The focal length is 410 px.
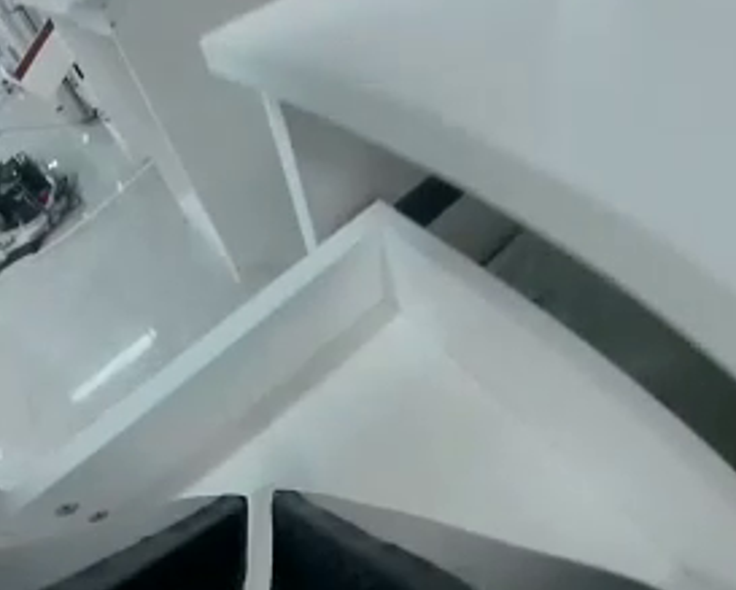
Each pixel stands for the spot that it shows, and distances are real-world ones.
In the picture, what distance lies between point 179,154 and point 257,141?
0.595 ft

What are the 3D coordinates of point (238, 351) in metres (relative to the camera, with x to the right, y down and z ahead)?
(-0.066, 0.030, 0.201)

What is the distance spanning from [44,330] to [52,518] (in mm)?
1030

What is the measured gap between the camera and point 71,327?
0.903 m

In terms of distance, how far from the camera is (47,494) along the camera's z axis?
15.5 cm

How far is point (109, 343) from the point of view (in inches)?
34.70

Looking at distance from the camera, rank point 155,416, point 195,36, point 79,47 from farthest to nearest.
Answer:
point 79,47 → point 195,36 → point 155,416

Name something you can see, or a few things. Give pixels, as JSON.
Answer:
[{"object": "open drawer", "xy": [486, 421]}]

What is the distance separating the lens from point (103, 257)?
3.425 ft

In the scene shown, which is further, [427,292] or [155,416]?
[427,292]

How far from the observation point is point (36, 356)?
33.46 inches

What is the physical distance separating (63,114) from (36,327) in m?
1.522

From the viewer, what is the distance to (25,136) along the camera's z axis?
162.2 cm

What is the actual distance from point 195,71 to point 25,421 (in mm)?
920

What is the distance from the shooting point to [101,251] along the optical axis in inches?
41.73

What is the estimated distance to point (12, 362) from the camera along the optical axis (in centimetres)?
83.7

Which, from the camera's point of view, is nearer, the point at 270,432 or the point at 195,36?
the point at 270,432

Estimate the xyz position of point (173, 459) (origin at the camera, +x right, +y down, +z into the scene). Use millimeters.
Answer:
(-110, 99, 209)
